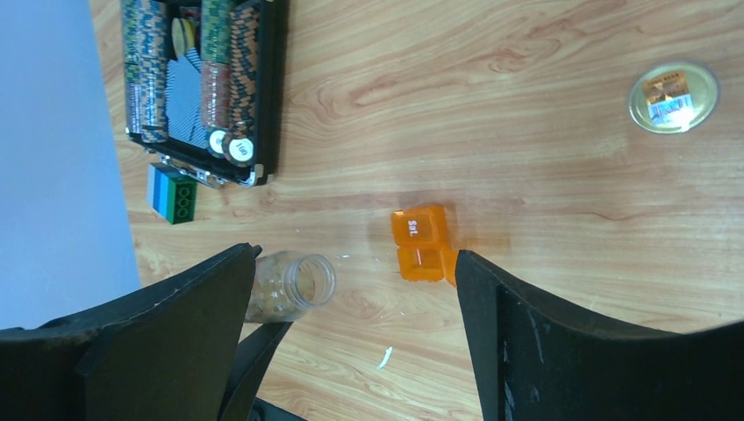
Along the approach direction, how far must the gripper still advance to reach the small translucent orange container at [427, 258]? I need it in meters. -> 0.078 m
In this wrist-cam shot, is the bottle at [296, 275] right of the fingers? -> nope
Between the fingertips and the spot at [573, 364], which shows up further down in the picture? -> the spot at [573, 364]
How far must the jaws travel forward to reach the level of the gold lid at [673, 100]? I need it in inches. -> 3.6 in
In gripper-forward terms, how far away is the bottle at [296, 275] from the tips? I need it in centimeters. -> 4.0 cm
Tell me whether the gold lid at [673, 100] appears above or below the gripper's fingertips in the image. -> above
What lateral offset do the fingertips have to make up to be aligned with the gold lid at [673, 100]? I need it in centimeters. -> 16.9 cm right
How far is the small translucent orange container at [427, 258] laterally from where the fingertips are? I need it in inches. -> 2.1 in right
